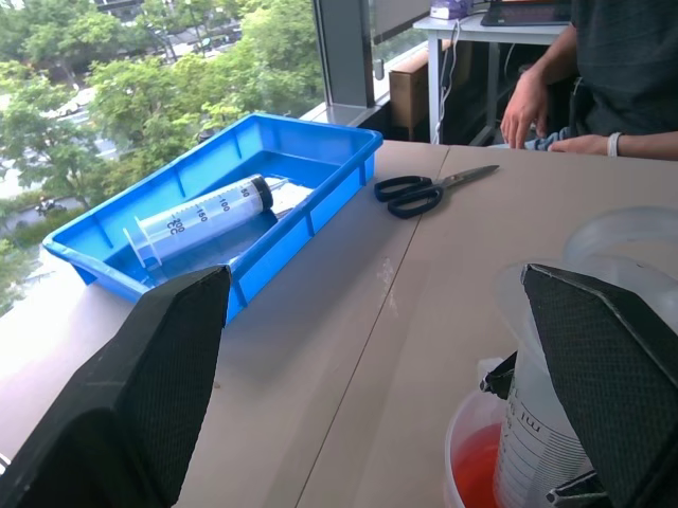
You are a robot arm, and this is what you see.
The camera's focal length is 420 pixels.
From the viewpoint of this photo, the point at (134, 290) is 38 cm away.
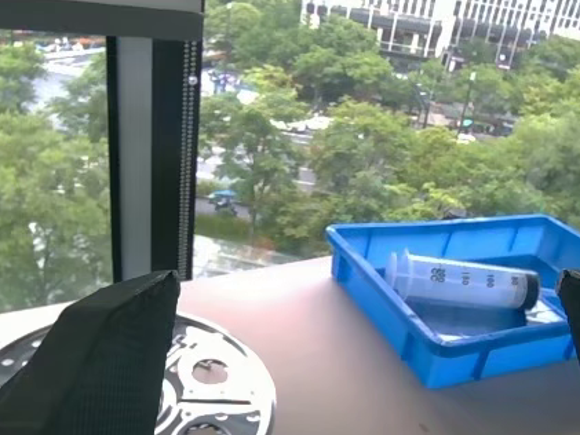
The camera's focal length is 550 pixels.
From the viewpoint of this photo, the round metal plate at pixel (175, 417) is 34 cm away.
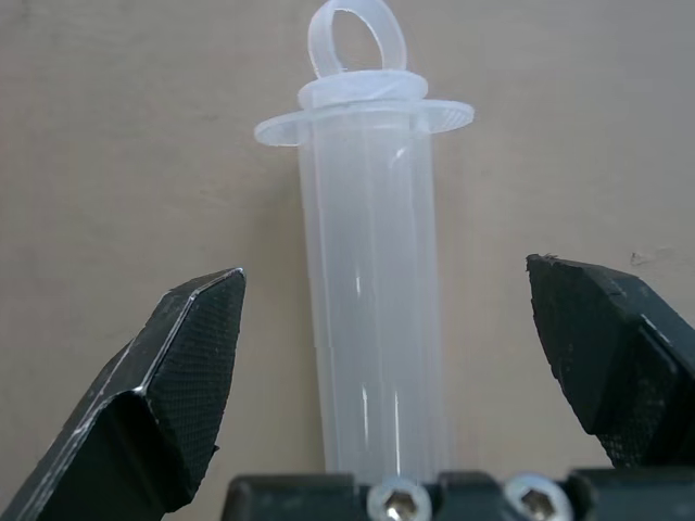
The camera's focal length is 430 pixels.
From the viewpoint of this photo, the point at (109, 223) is 14 cm away.
